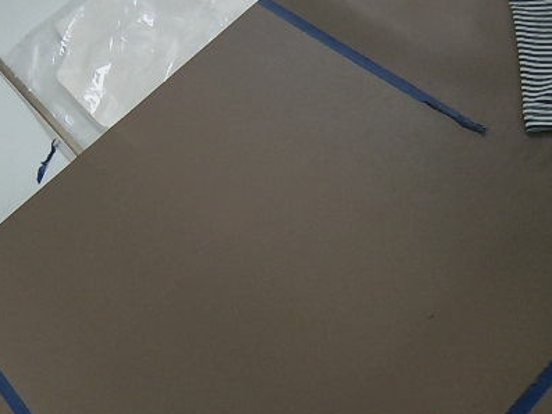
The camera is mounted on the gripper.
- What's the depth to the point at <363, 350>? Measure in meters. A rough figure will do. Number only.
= 0.46
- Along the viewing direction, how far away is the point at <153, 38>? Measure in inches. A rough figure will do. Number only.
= 31
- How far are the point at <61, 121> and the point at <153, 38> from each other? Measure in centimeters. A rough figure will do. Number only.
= 15
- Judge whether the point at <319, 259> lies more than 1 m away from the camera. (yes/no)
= No.
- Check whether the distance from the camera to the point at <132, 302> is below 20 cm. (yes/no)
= No.
